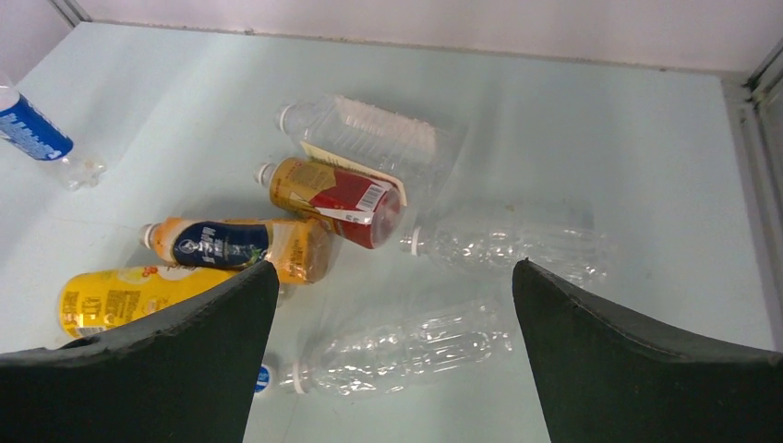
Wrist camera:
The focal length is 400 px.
How should the gripper move sideways to line up with the orange-yellow bottle @ (226,244): to the left or to the right?
Answer: left
Seen in this image, does the yellow bottle @ (110,297) lie left or right of the gripper?
Answer: left
